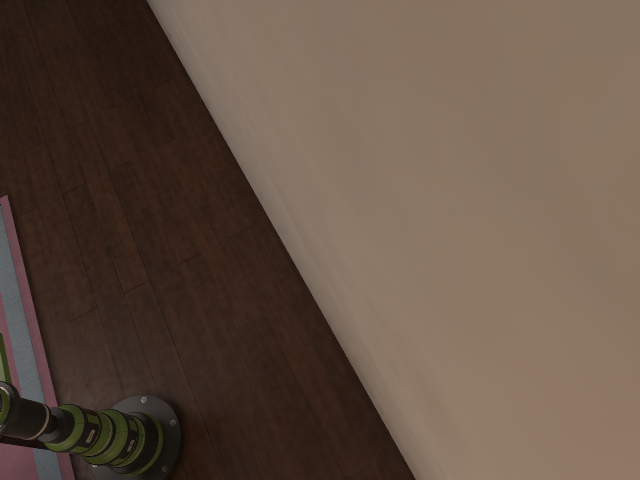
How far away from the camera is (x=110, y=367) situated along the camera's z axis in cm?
244.6

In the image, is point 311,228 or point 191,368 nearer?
point 311,228

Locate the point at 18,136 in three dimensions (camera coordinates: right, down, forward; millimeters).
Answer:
(-1954, -671, 3270)

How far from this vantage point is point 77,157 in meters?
3.111

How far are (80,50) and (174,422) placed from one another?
9.024 feet

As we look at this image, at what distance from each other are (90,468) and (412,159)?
2476 millimetres

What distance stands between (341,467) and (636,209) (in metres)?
2.180

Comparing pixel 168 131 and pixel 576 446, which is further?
pixel 168 131

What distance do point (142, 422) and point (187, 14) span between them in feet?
5.573

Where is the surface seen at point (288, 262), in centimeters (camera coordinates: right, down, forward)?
(-16.0, 11.5, 257.0)

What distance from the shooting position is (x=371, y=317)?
0.777 meters

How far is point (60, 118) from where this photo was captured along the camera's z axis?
10.796 ft

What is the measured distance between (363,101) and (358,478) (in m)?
2.064

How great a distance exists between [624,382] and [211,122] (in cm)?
309.8

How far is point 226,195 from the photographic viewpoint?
9.244ft

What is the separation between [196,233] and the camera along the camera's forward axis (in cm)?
273.0

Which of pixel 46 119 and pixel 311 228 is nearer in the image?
pixel 311 228

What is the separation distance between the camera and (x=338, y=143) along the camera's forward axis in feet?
1.358

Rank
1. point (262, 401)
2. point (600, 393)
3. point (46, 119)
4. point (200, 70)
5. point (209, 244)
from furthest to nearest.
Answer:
point (46, 119) > point (209, 244) > point (262, 401) > point (200, 70) > point (600, 393)

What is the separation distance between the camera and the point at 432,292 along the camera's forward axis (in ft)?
1.226

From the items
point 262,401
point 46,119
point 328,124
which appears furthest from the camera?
point 46,119

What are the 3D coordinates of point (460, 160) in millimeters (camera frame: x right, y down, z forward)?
(62, -35, 221)

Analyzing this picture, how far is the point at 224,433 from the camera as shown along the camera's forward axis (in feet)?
7.307
